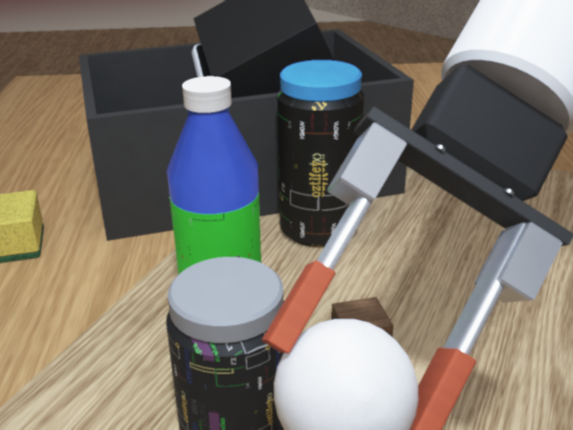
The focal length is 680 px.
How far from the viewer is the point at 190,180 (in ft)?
1.409

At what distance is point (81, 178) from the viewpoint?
0.741 meters

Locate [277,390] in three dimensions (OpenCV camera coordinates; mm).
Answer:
(-4, 68, 263)

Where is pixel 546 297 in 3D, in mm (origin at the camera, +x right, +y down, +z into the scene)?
(205, 65, 543)

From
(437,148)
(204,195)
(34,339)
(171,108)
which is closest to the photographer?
(437,148)

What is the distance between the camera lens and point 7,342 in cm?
50.2

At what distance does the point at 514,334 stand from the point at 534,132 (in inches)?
10.11

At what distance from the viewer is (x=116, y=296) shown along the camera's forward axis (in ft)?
1.810

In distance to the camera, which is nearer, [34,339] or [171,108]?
[34,339]

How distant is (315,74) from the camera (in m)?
0.556

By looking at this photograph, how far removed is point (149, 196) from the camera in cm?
61.7

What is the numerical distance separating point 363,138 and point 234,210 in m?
0.177

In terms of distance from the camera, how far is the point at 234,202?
438 mm

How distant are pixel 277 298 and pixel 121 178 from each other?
0.285 meters

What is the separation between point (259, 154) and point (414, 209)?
0.164 m

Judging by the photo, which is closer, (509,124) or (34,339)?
(509,124)

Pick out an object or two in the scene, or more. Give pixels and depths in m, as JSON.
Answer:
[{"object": "ball", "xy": [346, 380], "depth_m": 0.245}, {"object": "jar", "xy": [224, 345], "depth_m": 0.357}, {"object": "bottle", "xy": [213, 181], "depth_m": 0.428}]

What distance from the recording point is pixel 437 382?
0.270 metres
